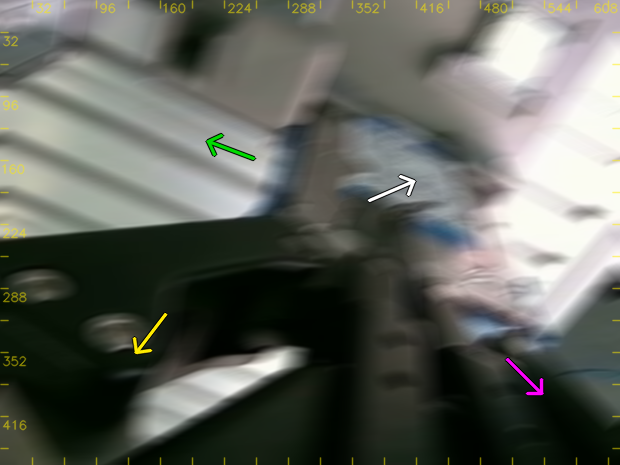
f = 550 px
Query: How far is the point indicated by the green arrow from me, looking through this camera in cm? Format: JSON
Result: {"answer_cm": 33.9}
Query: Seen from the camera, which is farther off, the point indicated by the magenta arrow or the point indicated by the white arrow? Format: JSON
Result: {"answer": "point indicated by the white arrow"}
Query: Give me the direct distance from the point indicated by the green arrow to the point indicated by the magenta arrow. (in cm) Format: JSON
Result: {"answer_cm": 27.3}
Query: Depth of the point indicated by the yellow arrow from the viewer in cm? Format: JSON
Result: {"answer_cm": 7.2}
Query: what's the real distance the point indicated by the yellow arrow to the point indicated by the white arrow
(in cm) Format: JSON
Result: {"answer_cm": 19.5}
